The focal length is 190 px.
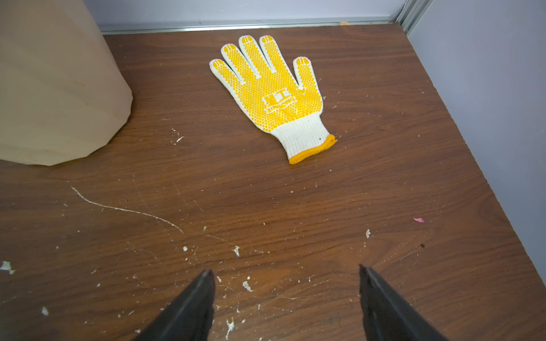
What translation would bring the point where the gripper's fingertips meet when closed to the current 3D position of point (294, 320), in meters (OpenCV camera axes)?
(0.013, 0.099, 0.111)

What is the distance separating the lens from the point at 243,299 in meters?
0.207

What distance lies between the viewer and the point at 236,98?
0.934ft

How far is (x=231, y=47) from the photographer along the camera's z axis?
31.4 cm

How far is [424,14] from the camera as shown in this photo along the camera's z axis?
0.391 m

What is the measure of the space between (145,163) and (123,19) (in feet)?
0.843

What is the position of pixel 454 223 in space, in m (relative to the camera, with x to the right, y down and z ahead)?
(0.242, 0.068, 0.267)

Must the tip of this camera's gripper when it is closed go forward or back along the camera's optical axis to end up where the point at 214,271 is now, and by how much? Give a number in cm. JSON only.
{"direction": "forward", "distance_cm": 11.7}

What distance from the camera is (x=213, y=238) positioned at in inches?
8.77

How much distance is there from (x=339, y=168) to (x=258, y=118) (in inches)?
5.28

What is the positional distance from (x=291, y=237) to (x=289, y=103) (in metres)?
0.181

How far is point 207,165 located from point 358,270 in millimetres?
225

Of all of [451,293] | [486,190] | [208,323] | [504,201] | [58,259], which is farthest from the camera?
[504,201]

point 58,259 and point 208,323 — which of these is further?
point 58,259

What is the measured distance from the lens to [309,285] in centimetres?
21.9

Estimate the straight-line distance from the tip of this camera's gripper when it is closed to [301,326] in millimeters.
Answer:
153

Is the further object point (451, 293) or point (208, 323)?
point (451, 293)

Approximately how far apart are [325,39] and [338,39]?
2.8cm

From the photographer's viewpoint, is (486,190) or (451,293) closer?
(451,293)

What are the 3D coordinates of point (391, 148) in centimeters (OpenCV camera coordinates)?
(17.1, -3.4, 29.6)

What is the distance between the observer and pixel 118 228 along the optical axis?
0.214 metres

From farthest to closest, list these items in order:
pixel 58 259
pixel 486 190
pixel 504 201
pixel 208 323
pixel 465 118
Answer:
pixel 465 118, pixel 504 201, pixel 486 190, pixel 58 259, pixel 208 323

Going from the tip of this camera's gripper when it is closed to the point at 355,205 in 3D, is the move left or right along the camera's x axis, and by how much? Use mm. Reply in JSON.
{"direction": "right", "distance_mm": 100}

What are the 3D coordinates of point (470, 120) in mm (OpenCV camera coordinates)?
(341, -87, 344)

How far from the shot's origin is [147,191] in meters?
0.231

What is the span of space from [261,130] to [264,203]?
0.100 metres

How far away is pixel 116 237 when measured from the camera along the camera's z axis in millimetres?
211
